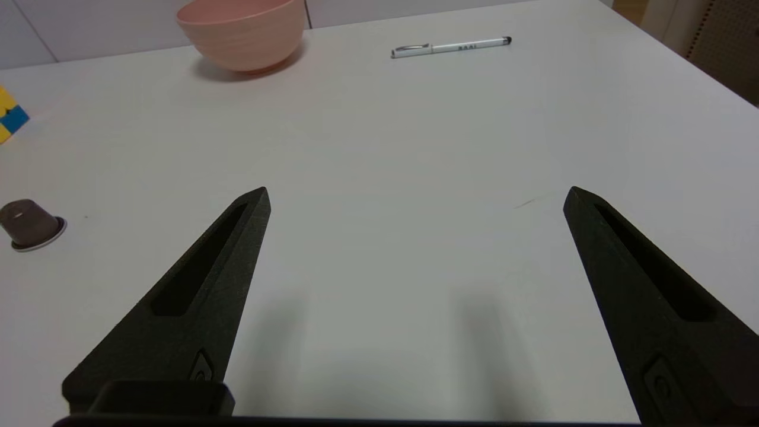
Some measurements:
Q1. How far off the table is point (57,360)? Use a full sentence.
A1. Measured up from the table, point (57,360) is at 0.000 m.

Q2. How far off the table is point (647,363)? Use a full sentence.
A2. Measured up from the table, point (647,363) is at 0.108 m.

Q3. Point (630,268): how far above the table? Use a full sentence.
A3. Point (630,268) is 0.116 m above the table.

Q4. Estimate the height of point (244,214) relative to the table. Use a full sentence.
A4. Point (244,214) is 0.121 m above the table.

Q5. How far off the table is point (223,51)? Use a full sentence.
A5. Relative to the table, the height of point (223,51) is 0.041 m.

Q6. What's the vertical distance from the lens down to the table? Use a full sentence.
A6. The lens's height over the table is 0.188 m.

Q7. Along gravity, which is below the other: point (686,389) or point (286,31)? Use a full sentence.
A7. Of point (686,389) and point (286,31), point (286,31) is lower.

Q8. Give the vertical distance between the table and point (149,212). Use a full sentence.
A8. Measured up from the table, point (149,212) is at 0.000 m.

